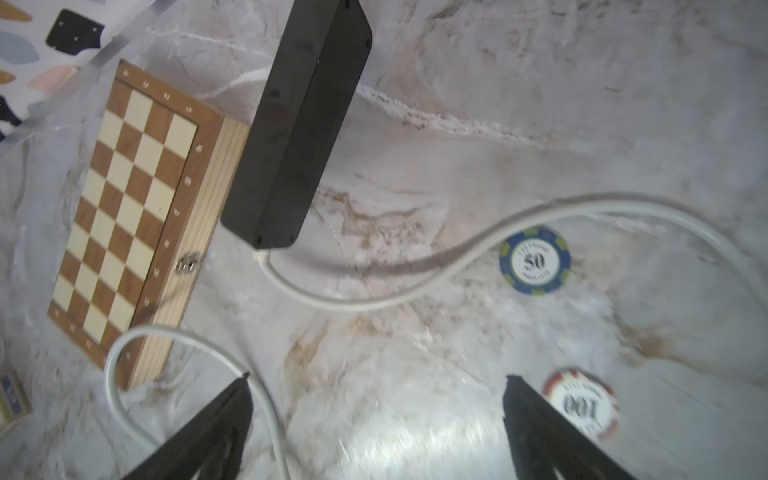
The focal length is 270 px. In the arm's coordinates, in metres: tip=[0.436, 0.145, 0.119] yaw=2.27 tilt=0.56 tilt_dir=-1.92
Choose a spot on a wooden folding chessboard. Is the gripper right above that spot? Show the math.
Wooden folding chessboard: pixel (169, 145)
Going straight down, the gripper lands at: (422, 316)
Error right in the image: about -0.193 m
Error up in the image: about 0.120 m
Image right, in the arm's axes = (cos(yaw), sin(yaw)) = (cos(2.27), sin(2.27)) = (-0.644, 0.765)
Image up, in the arm's axes = (-sin(yaw), cos(yaw)) = (-0.765, -0.644)
Move = error right * image right + error up * image up = -0.193 * (-0.644, 0.765) + 0.120 * (-0.765, -0.644) = (0.032, -0.225) m
Target = tip + move = (0.436, 0.145) + (0.032, -0.225) = (0.468, -0.080) m
Length of the move = sqrt(0.032^2 + (-0.225)^2) = 0.227 m
Lined up (within 0.02 m)? 0.227 >= 0.02, so no
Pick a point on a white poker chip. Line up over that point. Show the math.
White poker chip: pixel (577, 394)
Going straight down, the gripper lands at: (422, 316)
Error right in the image: about 0.095 m
Error up in the image: about -0.038 m
Image right, in the arm's axes = (cos(yaw), sin(yaw)) = (cos(2.27), sin(2.27)) = (-0.644, 0.765)
Image up, in the arm's axes = (-sin(yaw), cos(yaw)) = (-0.765, -0.644)
Move = error right * image right + error up * image up = 0.095 * (-0.644, 0.765) + (-0.038) * (-0.765, -0.644) = (-0.032, 0.097) m
Target = tip + move = (0.436, 0.145) + (-0.032, 0.097) = (0.404, 0.242) m
Length of the move = sqrt((-0.032)^2 + 0.097^2) = 0.102 m
Lined up to begin with (within 0.02 m)? 0.102 >= 0.02, so no
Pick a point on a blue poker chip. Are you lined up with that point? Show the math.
Blue poker chip: pixel (534, 255)
Going straight down, the gripper lands at: (422, 316)
Error right in the image: about 0.070 m
Error up in the image: about 0.042 m
Image right, in the arm's axes = (cos(yaw), sin(yaw)) = (cos(2.27), sin(2.27)) = (-0.644, 0.765)
Image up, in the arm's axes = (-sin(yaw), cos(yaw)) = (-0.765, -0.644)
Move = error right * image right + error up * image up = 0.070 * (-0.644, 0.765) + 0.042 * (-0.765, -0.644) = (-0.077, 0.027) m
Target = tip + move = (0.436, 0.145) + (-0.077, 0.027) = (0.359, 0.172) m
Length of the move = sqrt((-0.077)^2 + 0.027^2) = 0.082 m
Lined up (within 0.02 m)? 0.082 >= 0.02, so no
